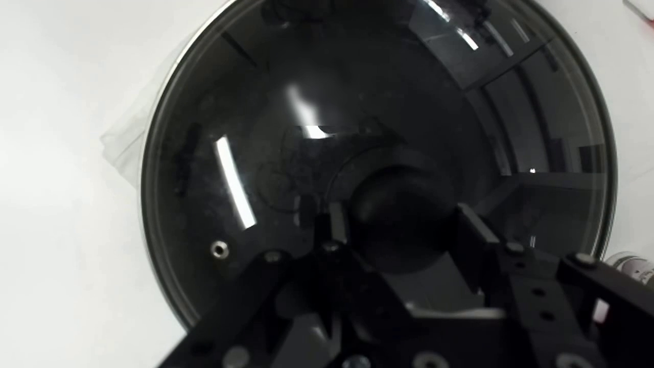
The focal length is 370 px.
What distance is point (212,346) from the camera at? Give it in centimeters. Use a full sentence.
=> Point (212,346) sits 8.4 centimeters from the camera.
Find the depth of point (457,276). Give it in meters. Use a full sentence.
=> The z-distance from the camera to point (457,276) is 0.211 meters.
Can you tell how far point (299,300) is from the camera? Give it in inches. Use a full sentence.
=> From the lens, point (299,300) is about 4.6 inches away.
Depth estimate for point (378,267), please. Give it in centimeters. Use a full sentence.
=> The camera is separated from point (378,267) by 15.9 centimeters.
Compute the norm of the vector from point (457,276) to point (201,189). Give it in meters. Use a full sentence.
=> The distance from point (457,276) to point (201,189) is 0.154 meters.
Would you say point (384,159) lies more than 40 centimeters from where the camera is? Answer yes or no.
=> No
